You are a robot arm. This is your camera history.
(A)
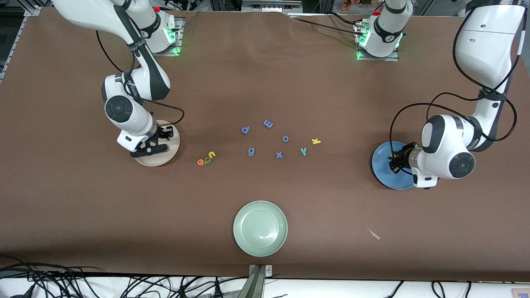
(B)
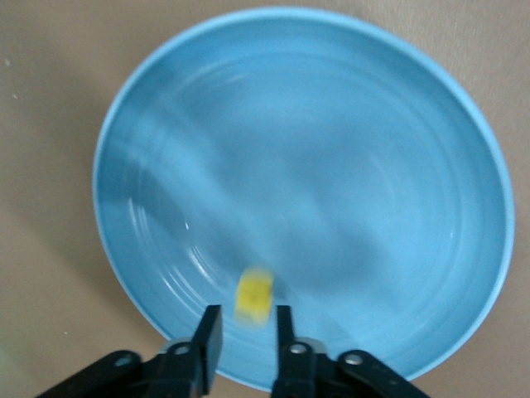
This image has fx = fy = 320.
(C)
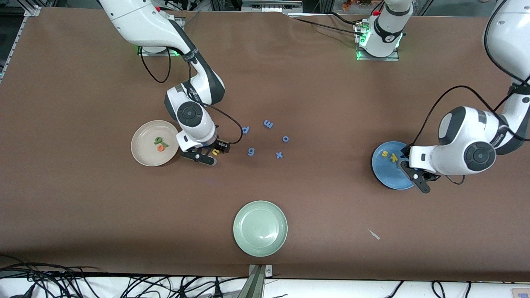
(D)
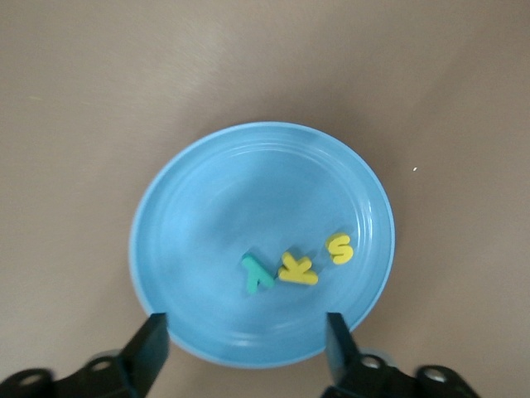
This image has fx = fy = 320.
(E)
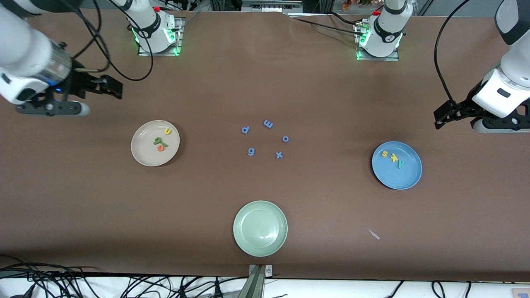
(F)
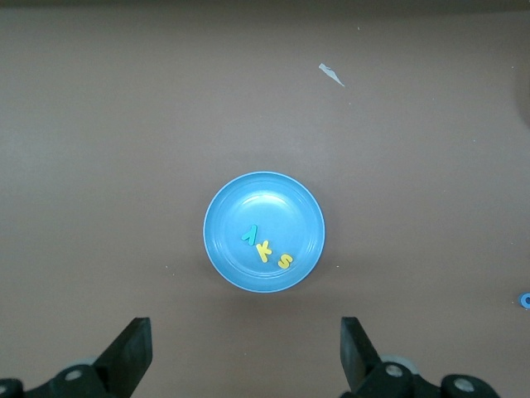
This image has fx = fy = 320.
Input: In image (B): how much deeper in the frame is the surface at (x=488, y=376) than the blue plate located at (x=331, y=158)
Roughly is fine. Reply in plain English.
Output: 3 cm behind.
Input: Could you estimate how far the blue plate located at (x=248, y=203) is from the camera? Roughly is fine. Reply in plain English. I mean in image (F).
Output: Close to 54 cm.
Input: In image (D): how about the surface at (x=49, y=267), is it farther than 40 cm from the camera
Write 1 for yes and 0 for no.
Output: 0
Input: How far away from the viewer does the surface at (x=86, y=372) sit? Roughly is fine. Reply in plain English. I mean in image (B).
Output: It's roughly 10 cm from the lens.
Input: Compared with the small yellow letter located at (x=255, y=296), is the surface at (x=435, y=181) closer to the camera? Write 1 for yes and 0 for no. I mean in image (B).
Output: 1
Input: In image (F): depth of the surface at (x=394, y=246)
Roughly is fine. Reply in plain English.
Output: I'd say 54 cm.
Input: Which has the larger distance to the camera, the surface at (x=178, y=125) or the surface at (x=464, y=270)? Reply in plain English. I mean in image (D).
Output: The surface at (x=464, y=270) is farther.
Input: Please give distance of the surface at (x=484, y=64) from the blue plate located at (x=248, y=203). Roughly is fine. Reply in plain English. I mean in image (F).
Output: It comes to 45 cm.
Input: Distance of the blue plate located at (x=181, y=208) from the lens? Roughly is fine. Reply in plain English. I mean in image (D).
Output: Its depth is about 24 cm.
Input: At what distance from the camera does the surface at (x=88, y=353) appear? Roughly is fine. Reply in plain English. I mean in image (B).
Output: The surface at (x=88, y=353) sits about 26 cm away.
